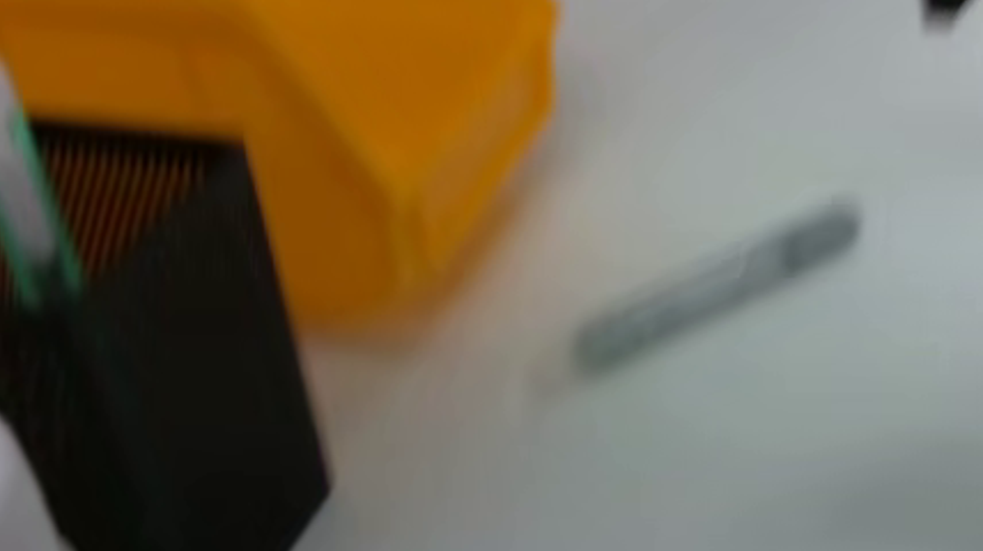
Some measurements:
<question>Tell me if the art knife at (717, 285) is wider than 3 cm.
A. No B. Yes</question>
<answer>A</answer>
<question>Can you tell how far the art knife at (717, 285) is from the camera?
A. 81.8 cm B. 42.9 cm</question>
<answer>B</answer>
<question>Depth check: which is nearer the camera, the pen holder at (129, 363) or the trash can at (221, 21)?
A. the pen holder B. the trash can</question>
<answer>A</answer>
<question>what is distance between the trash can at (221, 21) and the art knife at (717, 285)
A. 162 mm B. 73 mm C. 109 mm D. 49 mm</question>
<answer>A</answer>
